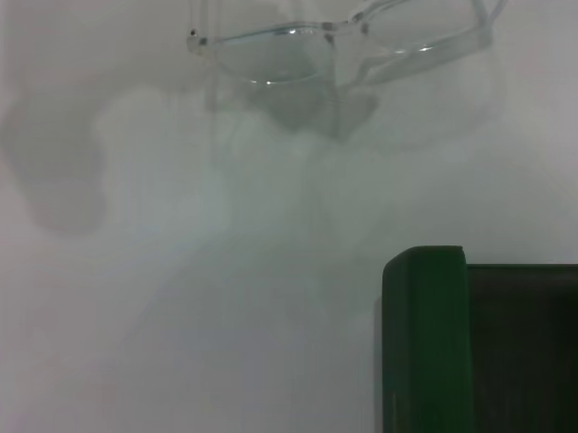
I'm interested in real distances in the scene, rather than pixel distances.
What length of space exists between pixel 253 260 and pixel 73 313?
0.108m

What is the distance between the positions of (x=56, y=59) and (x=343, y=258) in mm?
222

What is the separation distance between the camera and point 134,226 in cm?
32.4

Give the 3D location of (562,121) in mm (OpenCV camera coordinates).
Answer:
(118, -41, 262)

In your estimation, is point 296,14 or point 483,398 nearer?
point 483,398

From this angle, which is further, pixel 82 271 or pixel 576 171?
pixel 82 271

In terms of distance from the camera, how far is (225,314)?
29.6 cm

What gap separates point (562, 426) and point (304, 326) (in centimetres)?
11.3

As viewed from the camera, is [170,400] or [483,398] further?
[170,400]

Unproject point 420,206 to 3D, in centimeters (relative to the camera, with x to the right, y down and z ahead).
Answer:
(6.0, -0.5, 27.5)

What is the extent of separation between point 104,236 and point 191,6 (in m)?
0.139

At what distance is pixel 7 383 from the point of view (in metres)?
0.332

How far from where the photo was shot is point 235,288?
29.7cm

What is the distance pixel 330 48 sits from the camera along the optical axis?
0.305 m

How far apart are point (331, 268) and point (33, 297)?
173 millimetres

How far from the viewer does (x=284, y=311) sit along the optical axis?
28.6cm

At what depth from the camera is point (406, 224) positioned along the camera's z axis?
0.903 feet

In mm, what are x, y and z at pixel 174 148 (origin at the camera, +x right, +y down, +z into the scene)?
(-62, -37, 325)

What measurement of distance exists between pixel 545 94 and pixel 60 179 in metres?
0.260

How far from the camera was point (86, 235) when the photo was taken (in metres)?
0.333

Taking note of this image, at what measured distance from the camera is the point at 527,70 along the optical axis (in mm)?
271
